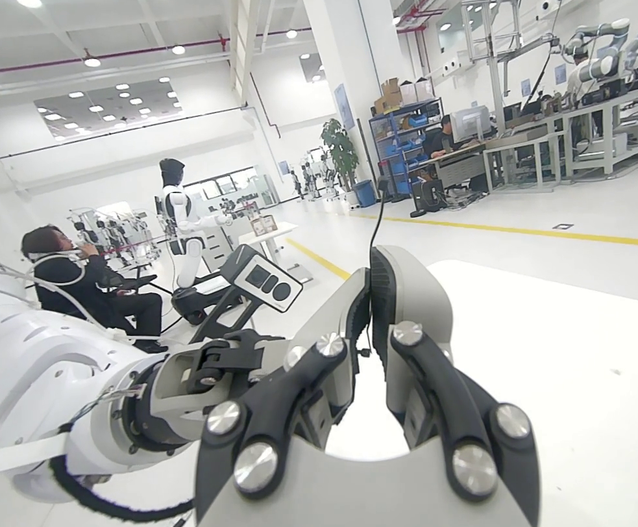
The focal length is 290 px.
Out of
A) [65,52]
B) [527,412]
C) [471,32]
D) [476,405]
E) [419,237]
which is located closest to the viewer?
[476,405]

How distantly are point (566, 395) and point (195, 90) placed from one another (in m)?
7.878

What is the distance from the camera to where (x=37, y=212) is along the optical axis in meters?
6.309

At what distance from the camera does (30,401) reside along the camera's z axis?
10.04 inches

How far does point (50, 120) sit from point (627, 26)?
882.0cm

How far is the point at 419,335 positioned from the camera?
8.0 cm

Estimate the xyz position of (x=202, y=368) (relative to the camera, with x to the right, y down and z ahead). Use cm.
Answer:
(-5.9, 5.6, 16.9)

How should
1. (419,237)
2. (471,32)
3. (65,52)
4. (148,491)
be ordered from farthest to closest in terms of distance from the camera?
(65,52) → (471,32) → (419,237) → (148,491)

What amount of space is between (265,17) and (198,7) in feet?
3.741

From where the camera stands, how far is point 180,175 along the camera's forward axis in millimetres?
2838

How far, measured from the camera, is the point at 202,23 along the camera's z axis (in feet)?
20.025

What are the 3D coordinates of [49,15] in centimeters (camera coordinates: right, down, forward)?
(-380.4, -360.0, 492.8)

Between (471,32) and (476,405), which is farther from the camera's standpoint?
(471,32)

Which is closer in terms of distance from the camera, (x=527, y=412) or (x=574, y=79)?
(x=527, y=412)

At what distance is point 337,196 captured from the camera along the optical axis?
19.699ft

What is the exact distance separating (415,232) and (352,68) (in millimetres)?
2848

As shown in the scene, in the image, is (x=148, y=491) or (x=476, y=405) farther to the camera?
(x=148, y=491)

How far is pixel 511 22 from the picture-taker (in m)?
3.465

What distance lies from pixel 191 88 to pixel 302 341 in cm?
790.3

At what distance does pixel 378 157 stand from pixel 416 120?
0.825 metres

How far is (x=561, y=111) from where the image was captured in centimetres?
291.0

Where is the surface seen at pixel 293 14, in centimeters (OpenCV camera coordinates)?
(-42.2, -480.8, 575.4)

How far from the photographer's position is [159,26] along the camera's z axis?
233.18 inches
